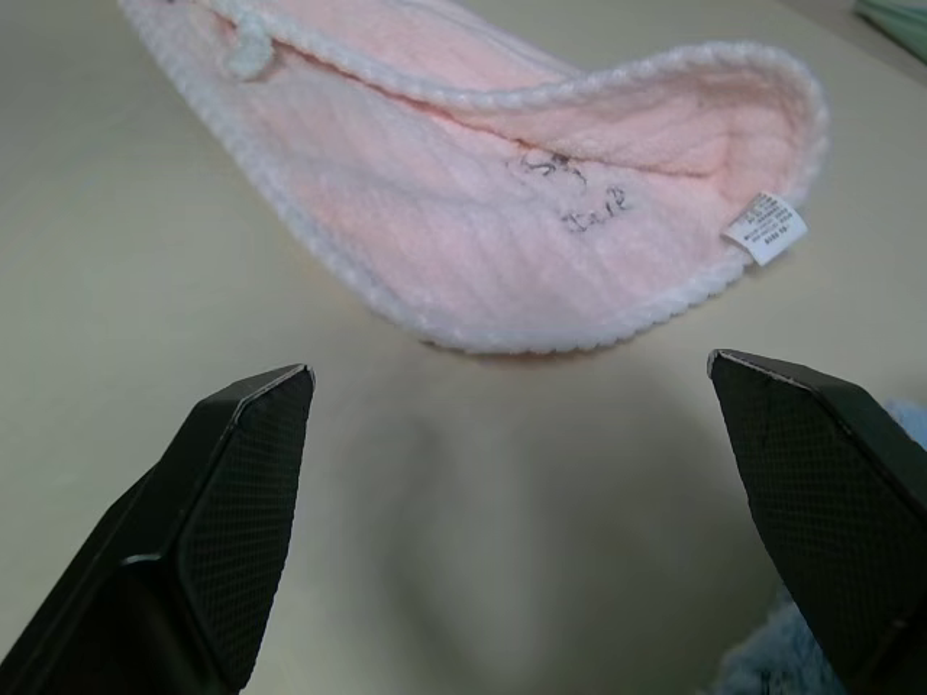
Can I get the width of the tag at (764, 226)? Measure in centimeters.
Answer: 2.1 centimeters or so.
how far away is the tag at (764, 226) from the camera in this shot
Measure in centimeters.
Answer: Roughly 20.7 centimeters from the viewpoint.
